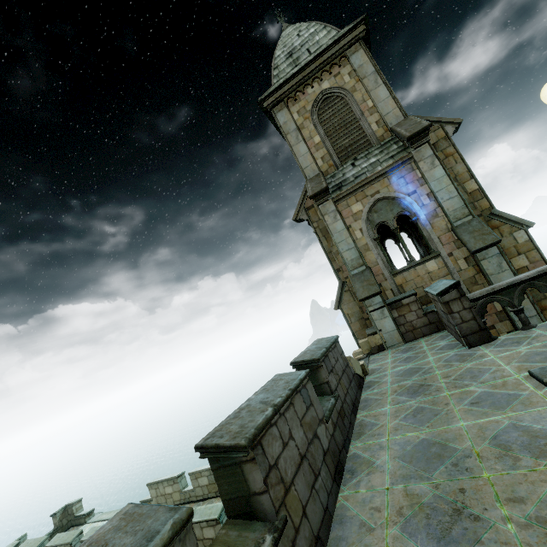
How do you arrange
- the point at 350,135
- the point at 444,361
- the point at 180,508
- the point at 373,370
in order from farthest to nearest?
the point at 350,135 → the point at 373,370 → the point at 444,361 → the point at 180,508

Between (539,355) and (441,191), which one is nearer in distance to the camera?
(539,355)

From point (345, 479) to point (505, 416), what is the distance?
2569 mm

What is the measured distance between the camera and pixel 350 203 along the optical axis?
11773mm

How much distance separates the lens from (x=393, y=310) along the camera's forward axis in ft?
34.9

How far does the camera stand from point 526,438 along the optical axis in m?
3.50

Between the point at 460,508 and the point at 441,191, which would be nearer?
the point at 460,508

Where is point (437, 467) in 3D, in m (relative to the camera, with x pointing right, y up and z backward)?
(2.20, -2.61, -3.68)

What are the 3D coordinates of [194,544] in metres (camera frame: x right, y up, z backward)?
(-0.57, -1.94, -1.96)

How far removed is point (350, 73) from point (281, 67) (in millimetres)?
4105

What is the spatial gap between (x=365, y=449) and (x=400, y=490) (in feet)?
4.09

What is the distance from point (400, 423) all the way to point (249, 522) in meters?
3.50

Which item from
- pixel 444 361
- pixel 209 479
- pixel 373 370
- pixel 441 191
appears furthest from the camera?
pixel 209 479

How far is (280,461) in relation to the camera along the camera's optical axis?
126 inches

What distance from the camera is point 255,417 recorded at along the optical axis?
11.1ft

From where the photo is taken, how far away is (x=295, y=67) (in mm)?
14117

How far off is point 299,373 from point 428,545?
254 cm

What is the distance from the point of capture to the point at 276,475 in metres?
3.02

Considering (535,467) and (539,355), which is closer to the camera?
(535,467)

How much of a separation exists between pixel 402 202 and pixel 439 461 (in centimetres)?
958

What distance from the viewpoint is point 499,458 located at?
3.38m

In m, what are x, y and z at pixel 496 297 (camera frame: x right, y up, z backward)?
(5.77, -0.61, -7.09)

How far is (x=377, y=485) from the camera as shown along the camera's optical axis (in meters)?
3.82
